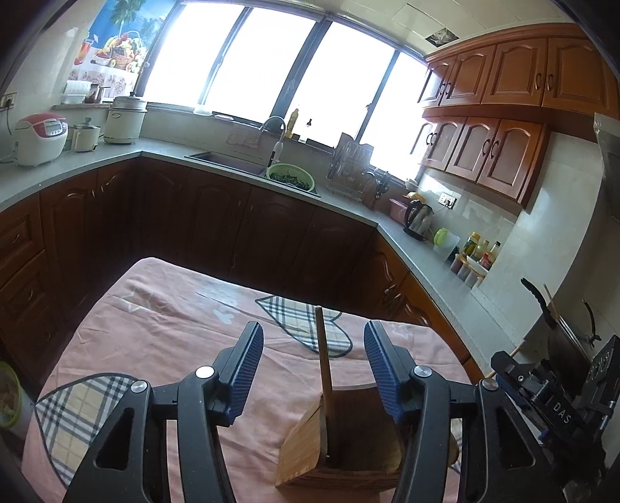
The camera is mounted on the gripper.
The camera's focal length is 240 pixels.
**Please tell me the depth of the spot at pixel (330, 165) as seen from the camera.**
147.6 cm.

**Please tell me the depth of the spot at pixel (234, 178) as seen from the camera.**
110.1 cm.

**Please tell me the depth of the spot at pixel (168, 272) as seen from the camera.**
40.4 cm.

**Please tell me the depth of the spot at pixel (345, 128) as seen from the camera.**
167.3 cm.

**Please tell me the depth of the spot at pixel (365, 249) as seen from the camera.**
135.6 cm.

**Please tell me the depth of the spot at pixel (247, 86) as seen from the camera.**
143.1 cm.

